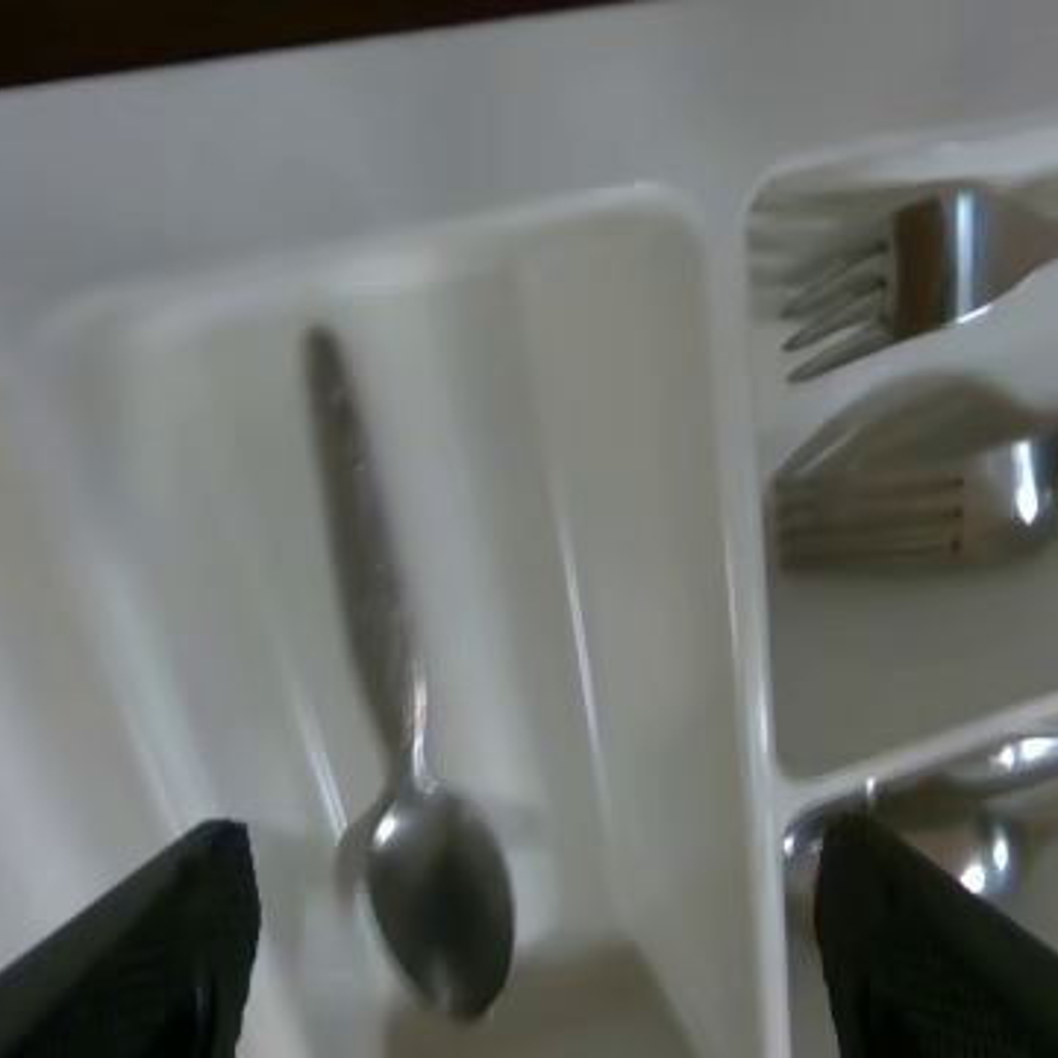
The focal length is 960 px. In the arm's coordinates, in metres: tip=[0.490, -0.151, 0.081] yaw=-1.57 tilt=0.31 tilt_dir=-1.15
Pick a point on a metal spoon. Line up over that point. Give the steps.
Metal spoon: at (439, 886)
Spot straight below the gripper: (399, 555)
Gap right in the image ≈ 0.005 m
Gap up in the image ≈ -0.074 m
Image right, in the arm's axes = (cos(yaw), sin(yaw)) = (cos(-1.57), sin(-1.57)) = (0.001, -1.000)
Image up, in the arm's axes = (-sin(yaw), cos(yaw)) = (1.000, 0.001)
Move = gap right · image right + gap up · image up = 0.005 · (0.001, -1.000) + (-0.074) · (1.000, 0.001) = (-0.074, -0.005) m
Goal = tip + move = (0.490, -0.151) + (-0.074, -0.005) = (0.416, -0.156) m
Length of the move = √((-0.074)² + (-0.005)²) = 0.074 m
Lined up already (within 0.02 m)? 0.074 ≥ 0.02, so no
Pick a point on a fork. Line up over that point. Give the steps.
Fork: at (909, 277)
Spot straight below the gripper: (399, 555)
Gap right in the image ≈ 0.097 m
Gap up in the image ≈ 0.050 m
Image right, in the arm's axes = (cos(yaw), sin(yaw)) = (cos(-1.57), sin(-1.57)) = (0.001, -1.000)
Image up, in the arm's axes = (-sin(yaw), cos(yaw)) = (1.000, 0.001)
Move = gap right · image right + gap up · image up = 0.097 · (0.001, -1.000) + 0.050 · (1.000, 0.001) = (0.050, -0.097) m
Goal = tip + move = (0.490, -0.151) + (0.050, -0.097) = (0.540, -0.248) m
Length of the move = √(0.050² + (-0.097)²) = 0.109 m
Lined up already (within 0.02 m)? 0.109 ≥ 0.02, so no
